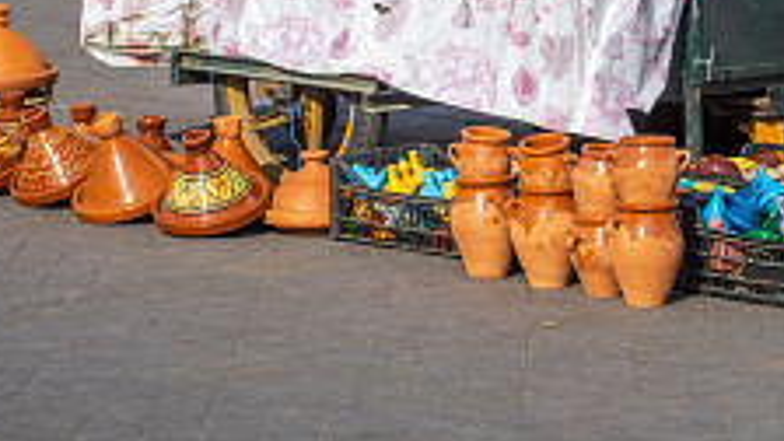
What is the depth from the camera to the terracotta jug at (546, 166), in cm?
687.1
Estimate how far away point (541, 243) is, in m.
6.828
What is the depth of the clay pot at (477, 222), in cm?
695.3
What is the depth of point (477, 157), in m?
6.990
